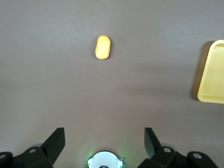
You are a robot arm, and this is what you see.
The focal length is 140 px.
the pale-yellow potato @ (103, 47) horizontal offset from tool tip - left: 27 mm
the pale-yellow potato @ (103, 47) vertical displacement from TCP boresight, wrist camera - up: 176 mm
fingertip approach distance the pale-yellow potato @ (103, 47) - 386 mm
